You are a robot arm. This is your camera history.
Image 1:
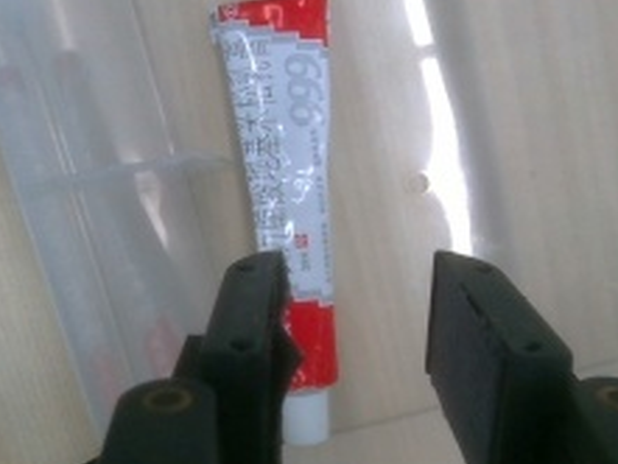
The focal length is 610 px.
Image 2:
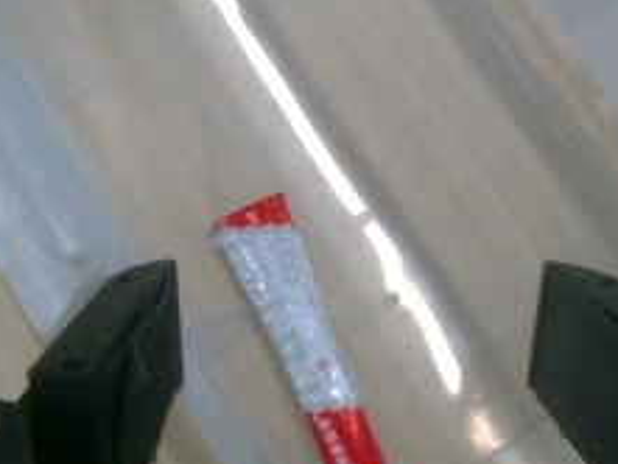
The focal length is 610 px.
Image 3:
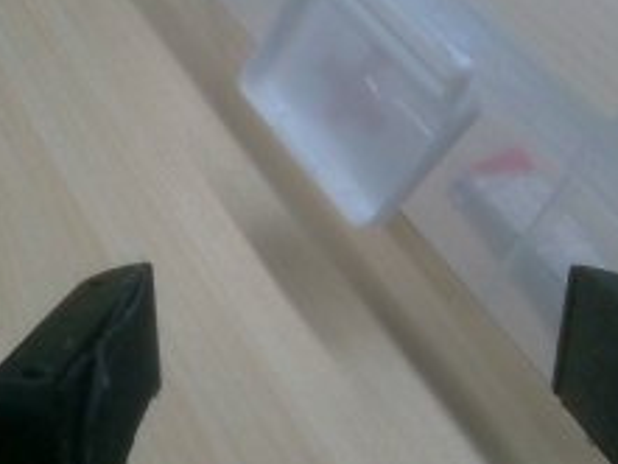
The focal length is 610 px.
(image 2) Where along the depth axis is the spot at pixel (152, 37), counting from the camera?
Around 26.3 centimetres.

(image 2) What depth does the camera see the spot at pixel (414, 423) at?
The camera is 23.4 centimetres from the spot at pixel (414, 423).

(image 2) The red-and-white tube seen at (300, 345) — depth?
22.0 centimetres, roughly.

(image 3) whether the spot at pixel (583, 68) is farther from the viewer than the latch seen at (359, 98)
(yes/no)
yes

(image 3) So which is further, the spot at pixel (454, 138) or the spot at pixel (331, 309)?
My answer is the spot at pixel (331, 309).

